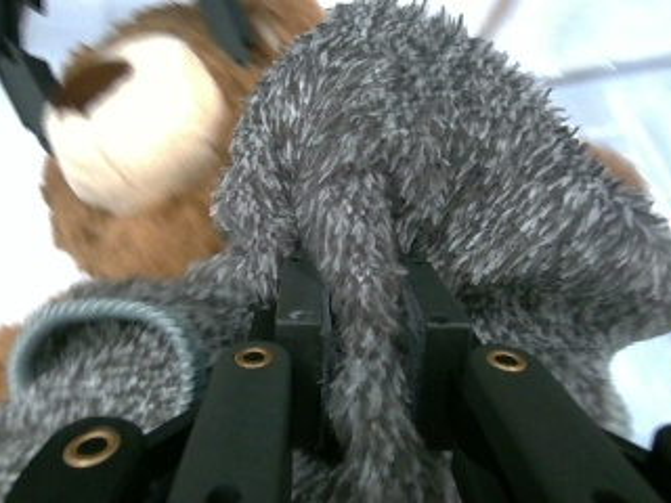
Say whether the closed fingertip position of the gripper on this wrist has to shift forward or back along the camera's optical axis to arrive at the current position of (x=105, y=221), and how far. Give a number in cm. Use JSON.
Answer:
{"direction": "forward", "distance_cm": 3.3}

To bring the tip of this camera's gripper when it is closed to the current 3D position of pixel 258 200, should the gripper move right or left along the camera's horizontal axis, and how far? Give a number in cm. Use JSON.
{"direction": "left", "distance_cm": 1.9}

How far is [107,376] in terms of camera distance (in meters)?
0.09

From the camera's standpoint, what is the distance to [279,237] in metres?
0.10

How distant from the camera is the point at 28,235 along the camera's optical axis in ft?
0.74

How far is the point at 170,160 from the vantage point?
0.14 m

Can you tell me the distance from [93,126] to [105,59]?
24mm

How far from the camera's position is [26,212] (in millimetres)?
232

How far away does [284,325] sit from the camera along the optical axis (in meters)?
0.07

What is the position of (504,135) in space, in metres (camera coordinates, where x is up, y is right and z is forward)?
(0.025, 0.036, 0.101)

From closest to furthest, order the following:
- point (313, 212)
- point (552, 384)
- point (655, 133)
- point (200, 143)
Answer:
point (552, 384)
point (313, 212)
point (200, 143)
point (655, 133)

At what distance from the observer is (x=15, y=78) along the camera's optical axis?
0.14 meters

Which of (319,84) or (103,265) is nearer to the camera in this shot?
(319,84)

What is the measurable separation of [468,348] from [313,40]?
77mm

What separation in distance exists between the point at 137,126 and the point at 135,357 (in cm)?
7.6

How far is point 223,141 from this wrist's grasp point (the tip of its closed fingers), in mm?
65

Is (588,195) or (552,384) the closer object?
(552,384)

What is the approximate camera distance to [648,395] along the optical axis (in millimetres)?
208

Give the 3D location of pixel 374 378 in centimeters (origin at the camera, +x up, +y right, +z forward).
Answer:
(-2.1, 0.6, 7.8)

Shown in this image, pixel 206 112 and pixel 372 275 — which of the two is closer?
pixel 372 275

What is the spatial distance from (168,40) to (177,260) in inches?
2.78

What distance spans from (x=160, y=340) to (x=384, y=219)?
5.2 centimetres

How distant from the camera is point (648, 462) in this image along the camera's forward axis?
2.36 inches

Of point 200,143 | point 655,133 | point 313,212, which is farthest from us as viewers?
point 655,133

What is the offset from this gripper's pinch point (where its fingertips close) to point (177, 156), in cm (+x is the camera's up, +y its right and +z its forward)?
(3.8, -5.0, 2.4)

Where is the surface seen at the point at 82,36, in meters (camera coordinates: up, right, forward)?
(0.141, -0.166, 0.287)

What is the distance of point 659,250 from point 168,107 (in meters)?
0.13
